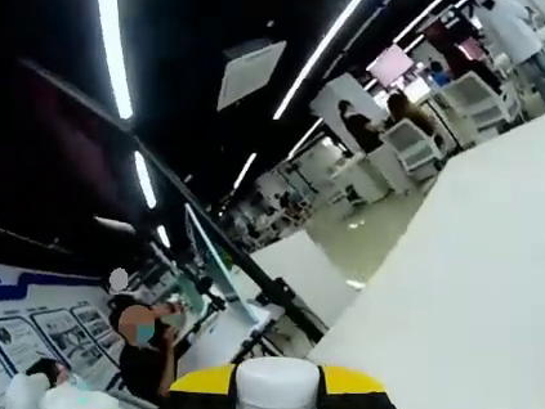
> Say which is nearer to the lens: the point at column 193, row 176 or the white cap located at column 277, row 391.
The white cap located at column 277, row 391
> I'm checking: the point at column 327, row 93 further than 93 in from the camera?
Yes
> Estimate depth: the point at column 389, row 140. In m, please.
2.641 m
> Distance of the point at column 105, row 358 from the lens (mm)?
2422 mm
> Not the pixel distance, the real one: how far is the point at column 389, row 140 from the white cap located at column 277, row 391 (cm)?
294.0 cm
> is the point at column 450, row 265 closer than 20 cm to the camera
No
